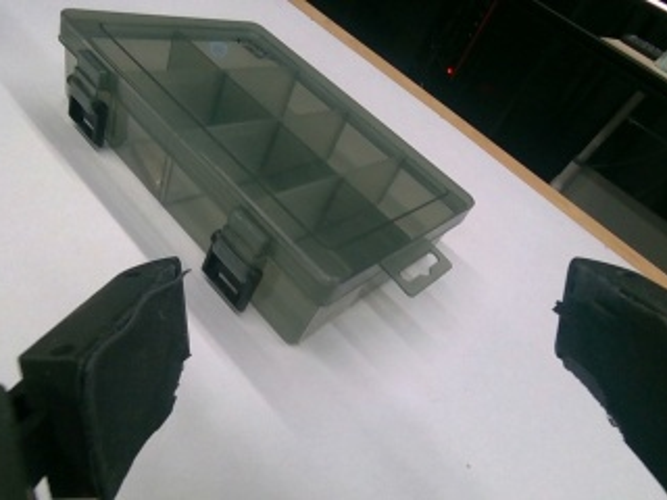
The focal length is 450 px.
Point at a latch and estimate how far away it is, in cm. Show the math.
Position in the image: (88, 78)
Endpoints: (87, 51), (87, 136)
Apparent span = 136 - 51 = 85 px
Physical span ≈ 4.1 cm
Depth = focal length * physical span / apparent span = 450 * 4.1 / 85 = 21.7 cm
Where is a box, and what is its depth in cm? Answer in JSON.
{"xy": [288, 161], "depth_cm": 24.4}
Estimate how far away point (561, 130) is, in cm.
163.2
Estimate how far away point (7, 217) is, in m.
0.18
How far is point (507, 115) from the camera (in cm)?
158.4
